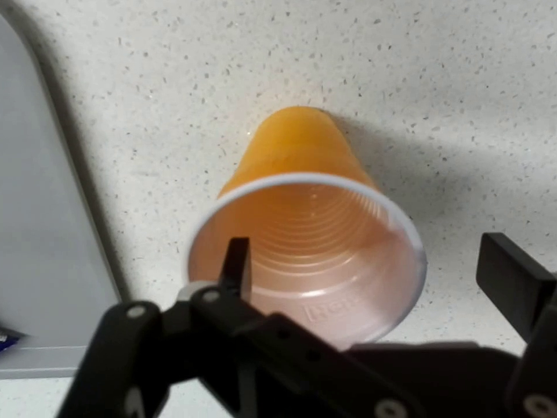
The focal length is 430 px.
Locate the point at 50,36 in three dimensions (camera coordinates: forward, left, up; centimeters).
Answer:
(22.4, 11.9, 9.0)

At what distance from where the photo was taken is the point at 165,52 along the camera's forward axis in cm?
22.6

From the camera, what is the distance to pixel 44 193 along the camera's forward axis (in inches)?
10.65

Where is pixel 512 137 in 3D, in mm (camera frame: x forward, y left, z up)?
(242, -134, 41)

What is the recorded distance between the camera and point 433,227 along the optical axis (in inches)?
10.85

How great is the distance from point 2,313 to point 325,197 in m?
0.265

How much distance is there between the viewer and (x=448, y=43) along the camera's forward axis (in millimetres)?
217

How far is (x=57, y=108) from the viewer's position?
0.244 m

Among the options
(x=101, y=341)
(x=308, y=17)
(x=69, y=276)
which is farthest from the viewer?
(x=69, y=276)

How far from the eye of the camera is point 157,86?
23.5 cm

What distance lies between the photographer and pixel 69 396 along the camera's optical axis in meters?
0.084

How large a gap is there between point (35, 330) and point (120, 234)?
0.123 m

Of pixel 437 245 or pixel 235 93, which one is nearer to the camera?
pixel 235 93

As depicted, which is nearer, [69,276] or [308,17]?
[308,17]

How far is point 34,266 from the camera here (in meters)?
0.303

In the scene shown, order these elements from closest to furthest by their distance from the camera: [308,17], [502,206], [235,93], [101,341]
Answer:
[101,341]
[308,17]
[235,93]
[502,206]

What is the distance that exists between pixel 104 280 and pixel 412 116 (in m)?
0.232

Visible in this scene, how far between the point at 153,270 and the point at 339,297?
0.538 feet

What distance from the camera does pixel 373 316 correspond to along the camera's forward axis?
172 mm

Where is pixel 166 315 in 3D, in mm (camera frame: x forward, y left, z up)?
(116, 31, -29)

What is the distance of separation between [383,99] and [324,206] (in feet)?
0.222

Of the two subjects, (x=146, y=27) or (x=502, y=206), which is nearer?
(x=146, y=27)

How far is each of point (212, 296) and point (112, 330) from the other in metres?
0.026
